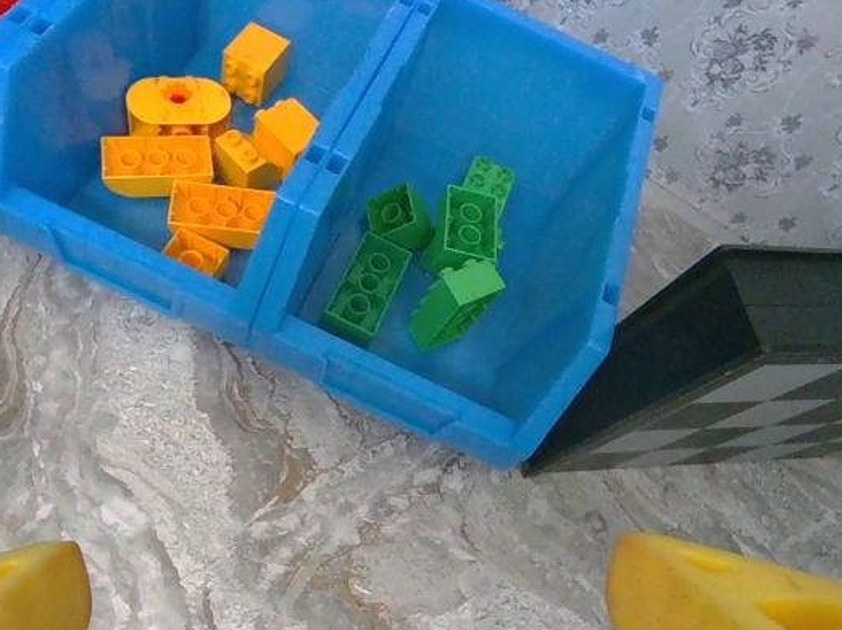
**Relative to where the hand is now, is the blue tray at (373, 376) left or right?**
right

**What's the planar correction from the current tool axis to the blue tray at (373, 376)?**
right by 15 mm, then down by 82 mm

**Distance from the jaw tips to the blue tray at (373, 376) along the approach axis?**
205 mm

